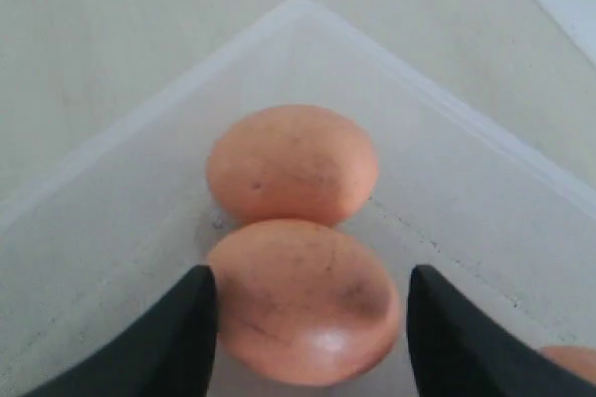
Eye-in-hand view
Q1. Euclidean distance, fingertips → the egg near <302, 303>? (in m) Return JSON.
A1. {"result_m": 0.009}

